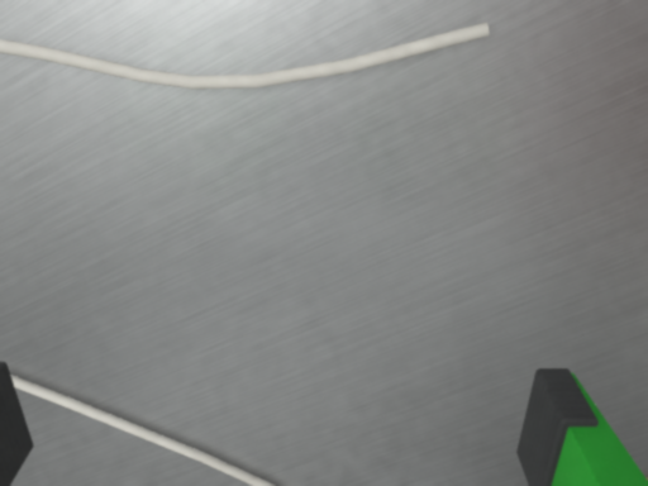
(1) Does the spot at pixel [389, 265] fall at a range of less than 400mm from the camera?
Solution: yep
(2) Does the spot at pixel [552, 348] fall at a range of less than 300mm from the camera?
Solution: yep
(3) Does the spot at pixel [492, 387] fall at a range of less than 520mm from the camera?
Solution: yep
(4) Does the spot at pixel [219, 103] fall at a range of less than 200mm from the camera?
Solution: yep
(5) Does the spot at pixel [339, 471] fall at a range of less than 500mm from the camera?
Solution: yep
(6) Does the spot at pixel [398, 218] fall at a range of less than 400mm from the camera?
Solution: yep
